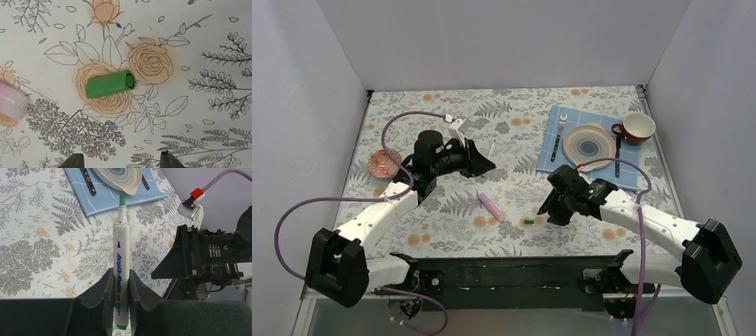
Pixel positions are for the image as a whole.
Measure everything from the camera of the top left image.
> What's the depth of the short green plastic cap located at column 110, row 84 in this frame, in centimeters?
20.5 centimeters.
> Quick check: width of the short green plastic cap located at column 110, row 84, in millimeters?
13 millimeters.
